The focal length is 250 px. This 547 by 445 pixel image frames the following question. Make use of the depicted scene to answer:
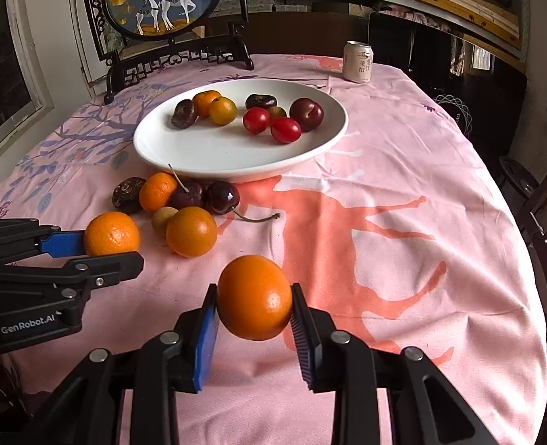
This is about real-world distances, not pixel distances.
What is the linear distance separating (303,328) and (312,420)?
0.221 feet

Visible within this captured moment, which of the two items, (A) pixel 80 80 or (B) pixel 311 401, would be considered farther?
(A) pixel 80 80

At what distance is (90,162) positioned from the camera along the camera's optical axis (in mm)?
279

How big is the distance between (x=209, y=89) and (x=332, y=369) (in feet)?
1.298

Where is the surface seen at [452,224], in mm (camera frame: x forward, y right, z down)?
(189, 169, 1)

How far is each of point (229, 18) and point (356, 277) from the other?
139.8 cm

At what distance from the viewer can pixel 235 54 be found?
1.796 feet

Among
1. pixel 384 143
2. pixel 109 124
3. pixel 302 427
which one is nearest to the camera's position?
pixel 302 427

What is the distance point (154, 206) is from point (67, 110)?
148.1 cm

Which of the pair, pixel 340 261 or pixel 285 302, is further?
pixel 340 261

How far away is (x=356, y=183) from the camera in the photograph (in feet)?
0.738

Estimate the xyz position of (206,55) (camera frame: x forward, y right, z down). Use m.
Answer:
(0.533, -0.167, -0.444)

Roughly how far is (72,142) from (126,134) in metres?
0.160

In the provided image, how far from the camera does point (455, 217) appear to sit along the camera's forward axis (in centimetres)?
19.4

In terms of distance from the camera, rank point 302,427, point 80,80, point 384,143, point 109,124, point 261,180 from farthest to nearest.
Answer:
point 80,80 → point 109,124 → point 384,143 → point 261,180 → point 302,427

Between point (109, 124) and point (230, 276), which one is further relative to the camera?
point (109, 124)

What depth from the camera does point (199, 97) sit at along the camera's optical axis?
294mm

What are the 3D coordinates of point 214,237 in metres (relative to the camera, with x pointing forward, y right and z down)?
(0.173, -0.042, 0.011)

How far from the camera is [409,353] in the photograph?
0.211 ft

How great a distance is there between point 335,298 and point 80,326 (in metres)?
0.147

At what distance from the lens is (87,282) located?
9.5cm

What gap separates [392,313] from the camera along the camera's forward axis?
144 mm

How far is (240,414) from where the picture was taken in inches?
3.98
